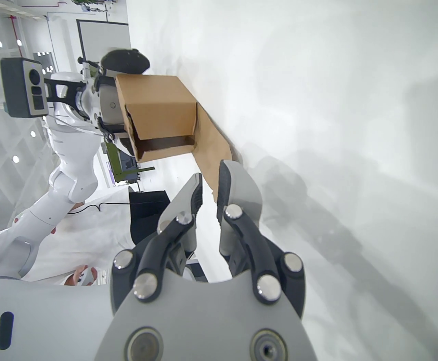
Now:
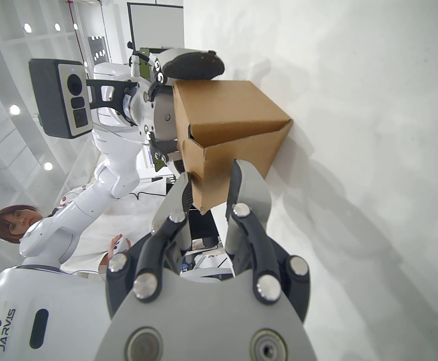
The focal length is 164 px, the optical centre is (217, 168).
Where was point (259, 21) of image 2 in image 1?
[174, 35]
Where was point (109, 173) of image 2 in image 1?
[65, 177]
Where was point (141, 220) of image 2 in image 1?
[104, 232]
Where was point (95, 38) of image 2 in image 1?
[41, 54]
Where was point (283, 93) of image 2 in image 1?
[191, 79]
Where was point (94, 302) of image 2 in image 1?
[60, 302]
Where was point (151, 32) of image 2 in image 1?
[102, 47]
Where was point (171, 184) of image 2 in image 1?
[134, 191]
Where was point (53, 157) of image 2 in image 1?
out of view
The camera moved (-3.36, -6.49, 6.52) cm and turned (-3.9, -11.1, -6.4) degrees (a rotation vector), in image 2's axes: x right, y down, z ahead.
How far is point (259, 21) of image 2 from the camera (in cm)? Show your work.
In image 1: (174, 35)
Lens distortion: too large to triangulate
Depth ≈ 14.0 cm
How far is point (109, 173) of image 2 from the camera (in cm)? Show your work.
In image 1: (65, 177)
Lens distortion: too large to triangulate
Depth ≈ 44.7 cm
